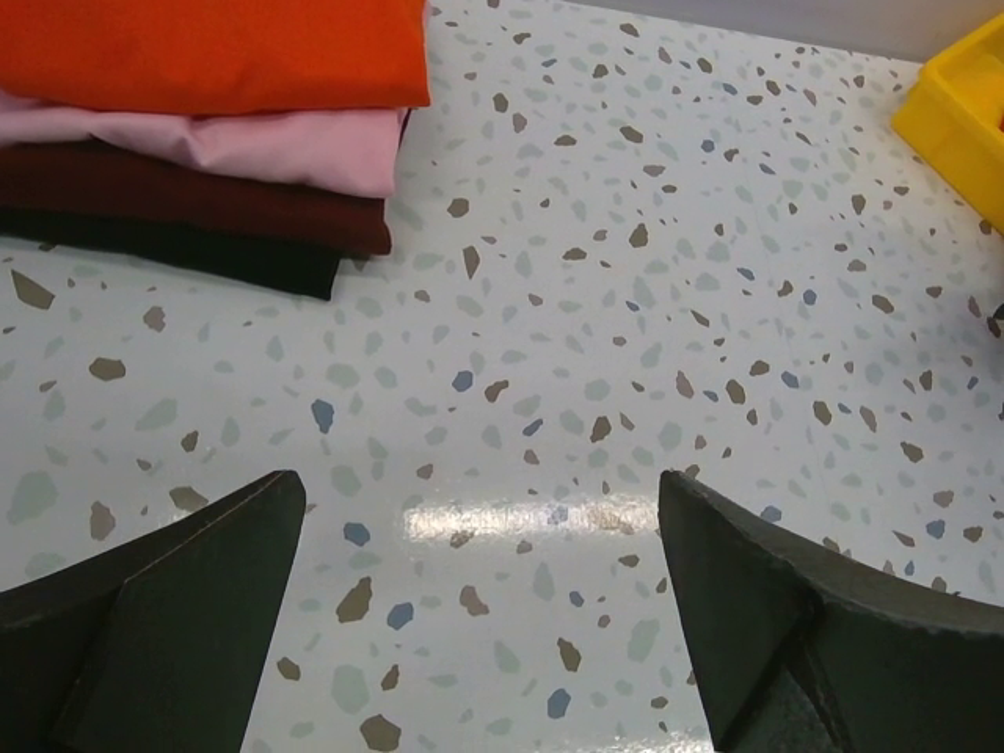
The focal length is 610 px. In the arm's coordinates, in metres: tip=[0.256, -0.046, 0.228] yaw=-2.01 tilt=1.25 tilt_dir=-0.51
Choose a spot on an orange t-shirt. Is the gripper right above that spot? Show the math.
Orange t-shirt: at (141, 55)
Going straight down, the gripper lands at: (415, 574)
Gap right in the picture ≈ -0.161 m
Gap up in the picture ≈ 0.242 m
Picture right, in the arm's axes = (cos(yaw), sin(yaw)) = (cos(-2.01), sin(-2.01)) = (-0.425, -0.905)
Picture up, in the arm's axes = (-sin(yaw), cos(yaw)) = (0.905, -0.425)
Move = gap right · picture right + gap up · picture up = -0.161 · (-0.425, -0.905) + 0.242 · (0.905, -0.425) = (0.287, 0.043) m
New position = tip + move = (0.256, -0.046) + (0.287, 0.043) = (0.543, -0.003) m
Distance to move = √(0.287² + 0.043²) = 0.290 m
Lined up (within 0.02 m)? 0.290 ≥ 0.02, so no
